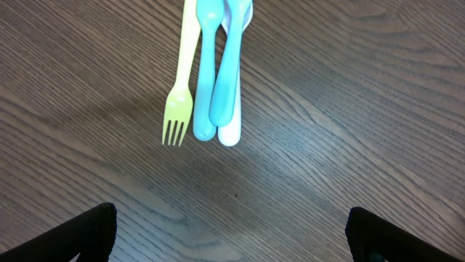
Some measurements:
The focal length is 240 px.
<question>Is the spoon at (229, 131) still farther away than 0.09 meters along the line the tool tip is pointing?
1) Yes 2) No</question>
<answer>1</answer>
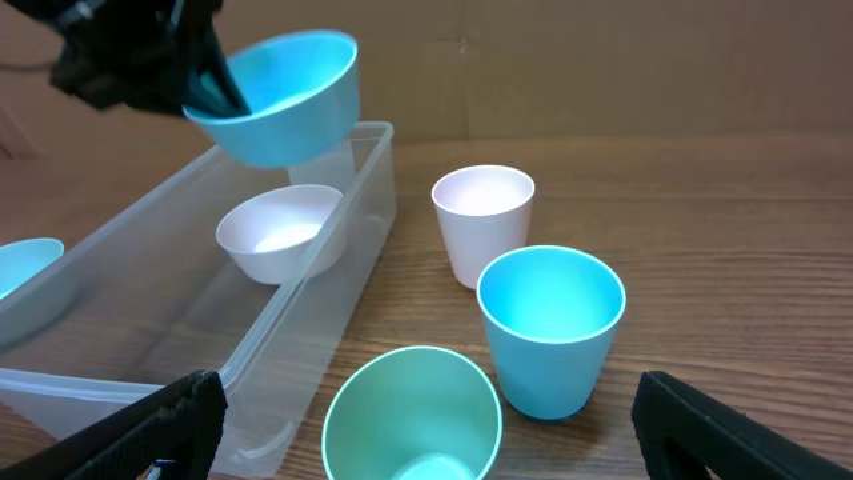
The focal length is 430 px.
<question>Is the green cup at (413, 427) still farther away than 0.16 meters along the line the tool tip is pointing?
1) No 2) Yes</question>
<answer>1</answer>
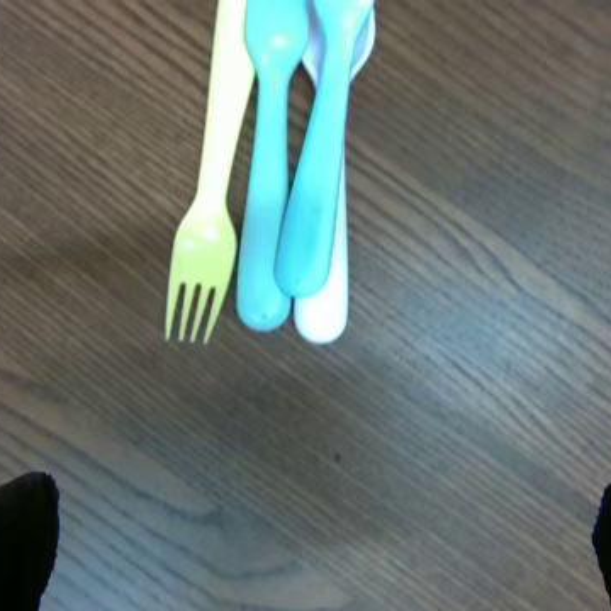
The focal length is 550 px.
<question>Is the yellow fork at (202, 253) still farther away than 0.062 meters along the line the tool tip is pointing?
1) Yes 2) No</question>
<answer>1</answer>
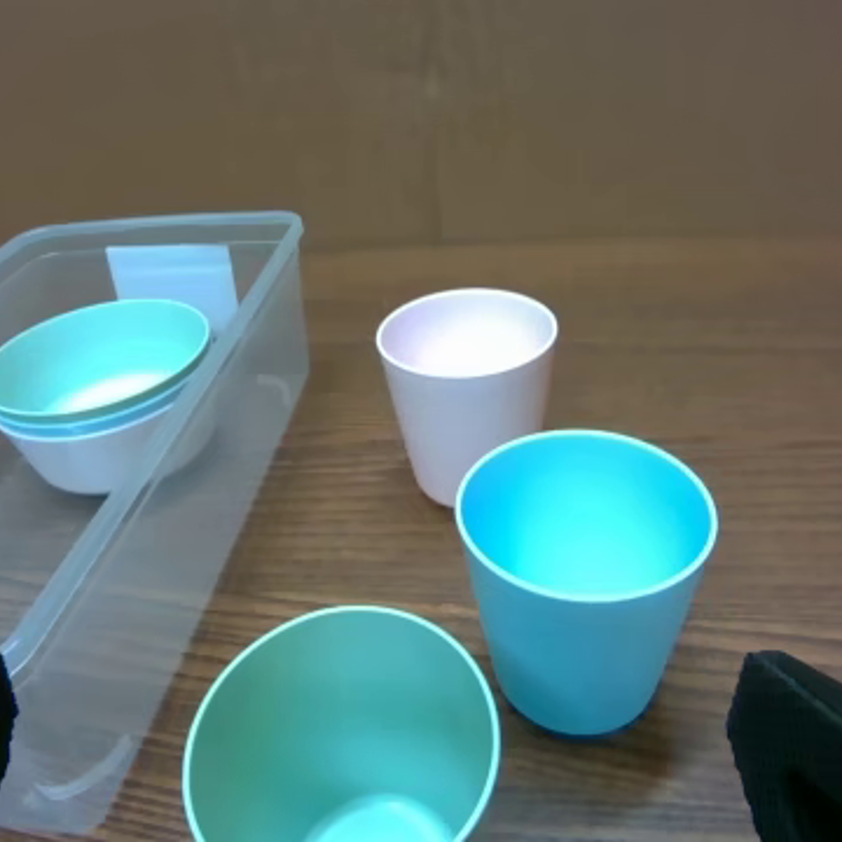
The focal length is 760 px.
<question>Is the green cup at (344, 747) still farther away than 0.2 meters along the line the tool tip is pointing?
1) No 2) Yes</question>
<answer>1</answer>
